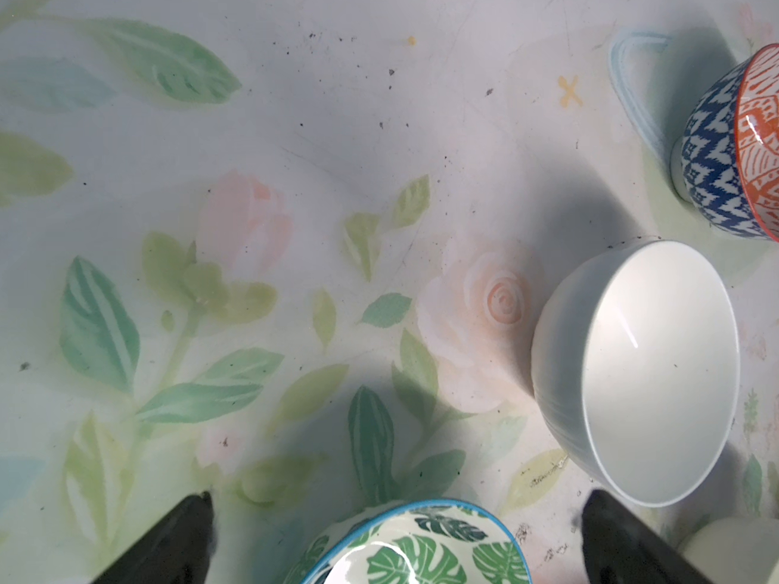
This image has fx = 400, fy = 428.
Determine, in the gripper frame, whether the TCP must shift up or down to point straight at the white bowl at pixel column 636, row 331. Down.
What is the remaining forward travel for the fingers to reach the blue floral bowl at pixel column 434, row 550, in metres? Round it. ~0.05 m.
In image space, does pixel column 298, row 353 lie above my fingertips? Yep.
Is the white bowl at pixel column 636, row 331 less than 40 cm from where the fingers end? Yep.
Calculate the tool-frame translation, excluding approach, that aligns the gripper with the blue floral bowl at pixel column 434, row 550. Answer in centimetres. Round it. Right by 2 cm, down by 11 cm.
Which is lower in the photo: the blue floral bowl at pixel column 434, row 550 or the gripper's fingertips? The blue floral bowl at pixel column 434, row 550.
